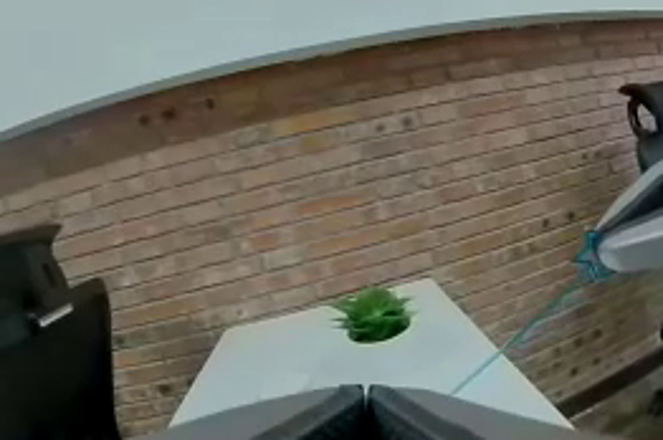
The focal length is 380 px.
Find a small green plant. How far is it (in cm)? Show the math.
Location: (373, 314)
Edges: (342, 328), (408, 302)
Size in pixels = √((408 − 342)² + (328 − 302)²) = 71 px
Physical size ≈ 11.5 cm
Distance from the camera = focal length × physical size ÷ size in pixels = 380 × 11.5 ÷ 71 = 61.5 cm
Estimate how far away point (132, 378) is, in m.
0.984
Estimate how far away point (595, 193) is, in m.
1.229
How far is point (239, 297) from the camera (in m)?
1.032
